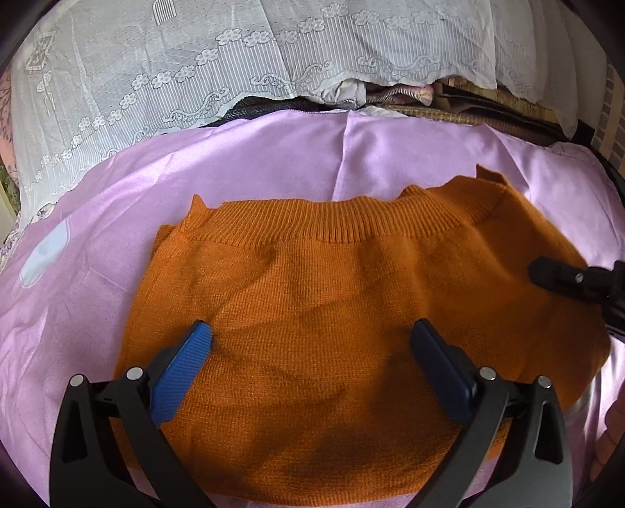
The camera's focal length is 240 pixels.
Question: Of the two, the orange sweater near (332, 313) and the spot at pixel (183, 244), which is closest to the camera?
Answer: the orange sweater near (332, 313)

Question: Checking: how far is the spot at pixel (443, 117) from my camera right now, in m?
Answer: 0.39 m

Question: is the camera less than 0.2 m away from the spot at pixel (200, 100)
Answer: no

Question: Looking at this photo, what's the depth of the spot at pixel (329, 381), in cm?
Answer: 9 cm

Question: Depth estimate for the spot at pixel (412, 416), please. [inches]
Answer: 3 in

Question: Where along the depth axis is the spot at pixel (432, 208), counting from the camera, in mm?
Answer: 156 mm

